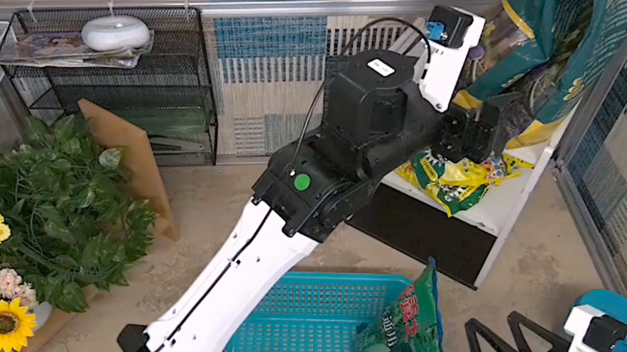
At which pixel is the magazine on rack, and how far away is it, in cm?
(64, 48), 91.2 cm
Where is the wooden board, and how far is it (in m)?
(133, 143), 0.876 m
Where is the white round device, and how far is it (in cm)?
(112, 32), 88.2 cm
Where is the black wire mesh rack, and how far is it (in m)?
(167, 94), 1.128 m
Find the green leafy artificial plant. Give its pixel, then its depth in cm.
(70, 217), 78.8 cm
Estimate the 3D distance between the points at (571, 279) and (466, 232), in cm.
28.7
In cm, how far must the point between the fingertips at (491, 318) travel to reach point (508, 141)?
23.1
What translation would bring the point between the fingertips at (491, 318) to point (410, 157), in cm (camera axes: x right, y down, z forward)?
-12.4, -18.1, -11.9
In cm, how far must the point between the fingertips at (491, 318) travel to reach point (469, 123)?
25.9
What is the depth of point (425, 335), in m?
0.724
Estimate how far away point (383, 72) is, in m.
0.449
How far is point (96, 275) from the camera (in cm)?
87.7
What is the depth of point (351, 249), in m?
1.075
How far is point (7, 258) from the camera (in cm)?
75.3
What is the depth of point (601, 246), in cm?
112.8
